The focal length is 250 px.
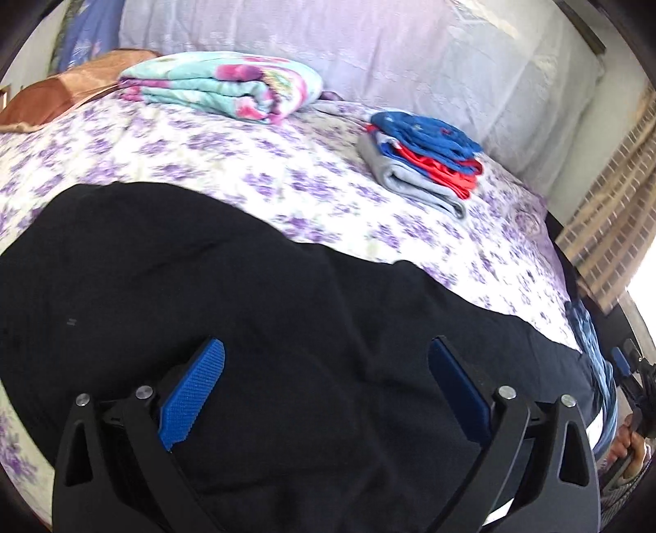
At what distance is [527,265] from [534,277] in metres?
0.052

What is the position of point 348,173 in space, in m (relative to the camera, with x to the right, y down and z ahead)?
(0.038, -0.158, 0.392)

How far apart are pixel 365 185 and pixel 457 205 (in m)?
0.224

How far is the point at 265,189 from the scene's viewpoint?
0.844 ft

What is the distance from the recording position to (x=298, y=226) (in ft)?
0.795

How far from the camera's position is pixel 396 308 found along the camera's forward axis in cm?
17.7

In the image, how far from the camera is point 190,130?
29.3 centimetres

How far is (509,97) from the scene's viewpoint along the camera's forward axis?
542 millimetres

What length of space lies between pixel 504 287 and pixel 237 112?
562 mm

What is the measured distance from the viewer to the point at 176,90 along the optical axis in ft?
1.136

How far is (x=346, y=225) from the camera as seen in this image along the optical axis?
27.7 centimetres

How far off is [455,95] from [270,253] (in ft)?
2.785

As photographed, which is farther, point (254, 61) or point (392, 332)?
point (254, 61)

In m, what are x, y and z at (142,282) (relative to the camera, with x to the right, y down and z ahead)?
(-0.092, 0.006, 0.102)

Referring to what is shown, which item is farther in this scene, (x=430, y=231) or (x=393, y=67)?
(x=393, y=67)

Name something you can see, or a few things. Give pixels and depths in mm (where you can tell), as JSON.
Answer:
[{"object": "checked curtain", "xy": [615, 205]}, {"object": "brown pillow", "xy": [62, 94]}, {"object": "purple-flowered sheet", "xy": [246, 156], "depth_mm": 278}, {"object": "folded pastel blanket", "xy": [222, 84], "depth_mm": 353}]

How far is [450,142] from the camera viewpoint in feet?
1.274

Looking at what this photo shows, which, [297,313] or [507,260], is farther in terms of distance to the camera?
[507,260]
